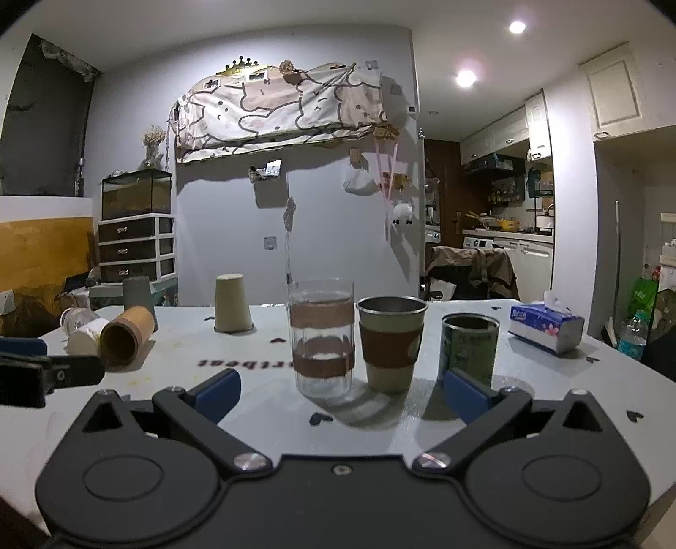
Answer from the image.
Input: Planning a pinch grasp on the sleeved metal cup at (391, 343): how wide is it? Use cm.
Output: 6.6
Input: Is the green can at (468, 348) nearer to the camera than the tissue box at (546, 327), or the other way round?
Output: green can
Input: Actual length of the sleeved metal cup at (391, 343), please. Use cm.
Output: 12.0
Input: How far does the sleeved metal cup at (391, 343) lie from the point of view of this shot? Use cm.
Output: 33.2
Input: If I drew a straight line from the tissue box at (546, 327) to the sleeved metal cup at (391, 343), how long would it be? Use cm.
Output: 28.3
